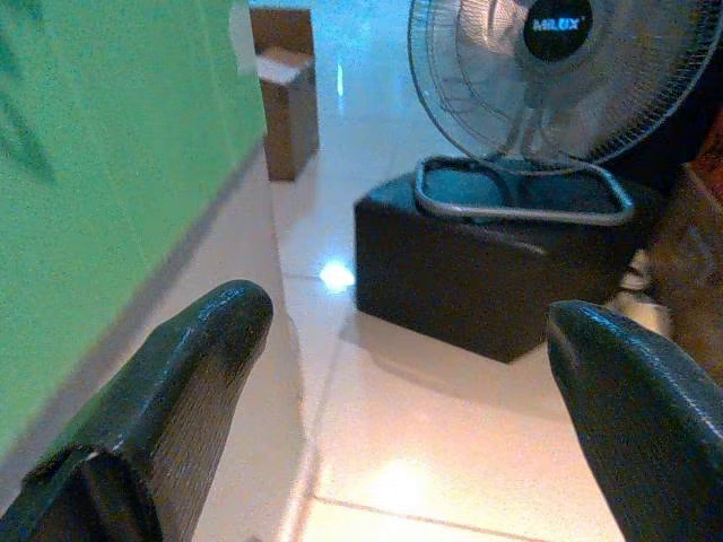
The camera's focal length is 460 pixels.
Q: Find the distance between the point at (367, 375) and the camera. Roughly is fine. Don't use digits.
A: Eighty-nine centimetres
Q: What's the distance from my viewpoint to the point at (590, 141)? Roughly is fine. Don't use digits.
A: Seventy-nine centimetres
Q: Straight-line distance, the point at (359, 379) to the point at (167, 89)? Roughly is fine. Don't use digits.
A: Seventy-one centimetres
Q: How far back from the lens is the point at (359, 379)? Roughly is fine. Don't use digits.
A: Eighty-eight centimetres
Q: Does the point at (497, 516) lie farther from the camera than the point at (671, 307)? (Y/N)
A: N
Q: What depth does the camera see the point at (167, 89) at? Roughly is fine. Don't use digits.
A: Twenty-five centimetres
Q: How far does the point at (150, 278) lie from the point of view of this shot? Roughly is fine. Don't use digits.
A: Twenty-six centimetres
